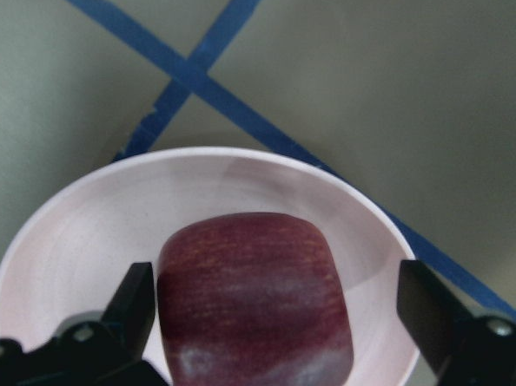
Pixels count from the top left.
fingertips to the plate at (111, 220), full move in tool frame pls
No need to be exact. Left: 0.07m, up: 0.01m, forward: 0.03m.
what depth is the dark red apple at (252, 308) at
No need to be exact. 0.13m.
